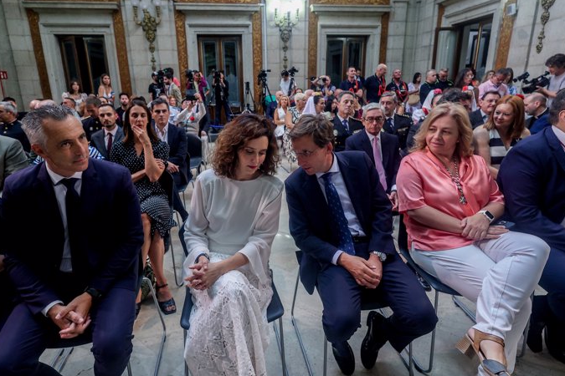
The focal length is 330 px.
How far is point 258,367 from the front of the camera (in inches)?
55.4

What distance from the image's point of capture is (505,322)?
1.37 m

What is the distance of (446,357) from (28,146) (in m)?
4.27

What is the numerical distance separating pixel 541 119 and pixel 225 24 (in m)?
7.60

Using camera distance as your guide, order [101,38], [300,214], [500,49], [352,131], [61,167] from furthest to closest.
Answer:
[101,38]
[500,49]
[352,131]
[300,214]
[61,167]

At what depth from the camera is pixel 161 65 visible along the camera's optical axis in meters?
8.59

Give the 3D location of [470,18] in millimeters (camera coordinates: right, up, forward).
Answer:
(4077, 3669, 7204)

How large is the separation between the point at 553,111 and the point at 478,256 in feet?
2.99

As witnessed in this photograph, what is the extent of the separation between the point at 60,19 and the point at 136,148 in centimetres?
811

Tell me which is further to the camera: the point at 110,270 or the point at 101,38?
the point at 101,38

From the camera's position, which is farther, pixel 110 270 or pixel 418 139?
pixel 418 139

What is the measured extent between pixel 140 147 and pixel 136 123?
18 cm

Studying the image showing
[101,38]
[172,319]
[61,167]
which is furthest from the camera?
[101,38]

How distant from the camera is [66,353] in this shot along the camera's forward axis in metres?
1.89

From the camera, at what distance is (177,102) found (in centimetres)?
694

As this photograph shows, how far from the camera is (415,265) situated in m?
1.81

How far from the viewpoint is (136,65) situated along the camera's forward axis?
8.55 m

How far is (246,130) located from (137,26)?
27.5 ft

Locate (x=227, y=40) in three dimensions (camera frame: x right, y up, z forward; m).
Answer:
(-1.49, 3.99, 9.01)

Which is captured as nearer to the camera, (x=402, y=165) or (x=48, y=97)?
(x=402, y=165)

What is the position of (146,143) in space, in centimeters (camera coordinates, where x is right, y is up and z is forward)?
(-94, 31, 230)

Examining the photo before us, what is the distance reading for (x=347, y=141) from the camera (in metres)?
2.94

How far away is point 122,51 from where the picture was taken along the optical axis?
27.9 feet
